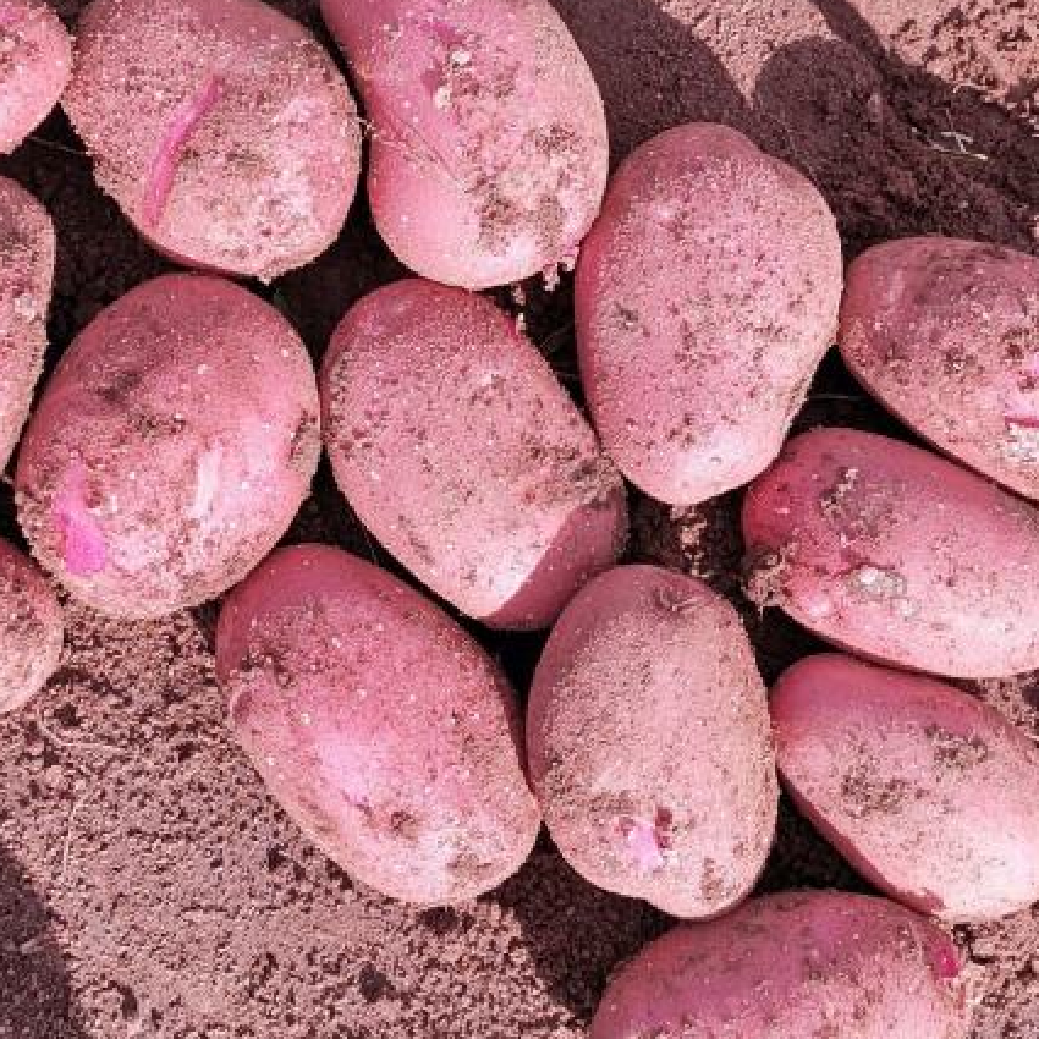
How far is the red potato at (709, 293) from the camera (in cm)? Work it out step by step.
Endpoints: (709, 124), (709, 503)
Physical size ≈ 11.7 cm
Size in pixels = 503 - 124 = 379 px
Focal length ≈ 1930 px
Distance from the camera = focal length · physical size / size in pixels = 1930 · 11.7 / 379 = 59.6 cm
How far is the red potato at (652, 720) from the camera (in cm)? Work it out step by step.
Endpoints: (657, 566), (657, 912)
Physical size ≈ 10.3 cm
Size in pixels = 912 - 566 = 346 px
Distance from the camera = focal length · physical size / size in pixels = 1930 · 10.3 / 346 = 57.5 cm
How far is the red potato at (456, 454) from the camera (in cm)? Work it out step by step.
Endpoints: (349, 309), (578, 590)
Physical size ≈ 11.2 cm
Size in pixels = √((578 - 349)² + (590 - 309)²) = 362 px
Distance from the camera = focal length · physical size / size in pixels = 1930 · 11.2 / 362 = 59.7 cm
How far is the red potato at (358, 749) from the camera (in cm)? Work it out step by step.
Endpoints: (237, 587), (519, 870)
Physical size ≈ 12.0 cm
Size in pixels = √((519 - 237)² + (870 - 587)²) = 400 px
Distance from the camera = focal length · physical size / size in pixels = 1930 · 12.0 / 400 = 57.9 cm
